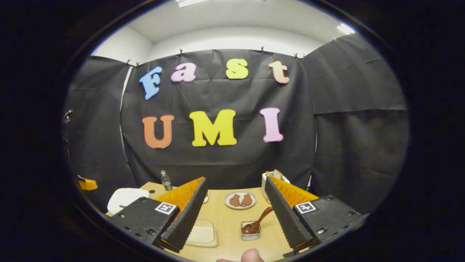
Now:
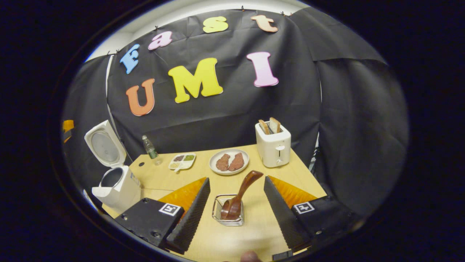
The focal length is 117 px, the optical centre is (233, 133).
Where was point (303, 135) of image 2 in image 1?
[298, 178]
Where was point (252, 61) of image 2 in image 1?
[264, 117]
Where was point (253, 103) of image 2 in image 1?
[260, 155]
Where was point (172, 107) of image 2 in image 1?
[188, 148]
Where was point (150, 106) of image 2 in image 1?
[166, 142]
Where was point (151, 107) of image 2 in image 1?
[167, 143]
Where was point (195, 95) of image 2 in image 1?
[212, 143]
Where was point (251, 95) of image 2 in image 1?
[260, 149]
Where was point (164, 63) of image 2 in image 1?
[186, 103]
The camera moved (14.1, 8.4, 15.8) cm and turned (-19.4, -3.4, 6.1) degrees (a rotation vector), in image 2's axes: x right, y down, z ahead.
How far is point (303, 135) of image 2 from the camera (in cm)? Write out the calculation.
Same point in image 1: (298, 178)
Lens distortion: too large to triangulate
Estimated depth ≈ 80.6 cm
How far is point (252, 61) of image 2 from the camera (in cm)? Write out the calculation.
Same point in image 1: (264, 117)
Lens distortion: too large to triangulate
Estimated depth ≈ 64.8 cm
